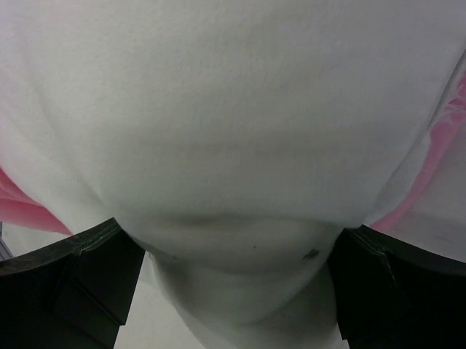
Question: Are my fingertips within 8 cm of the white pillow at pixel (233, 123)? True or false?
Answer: True.

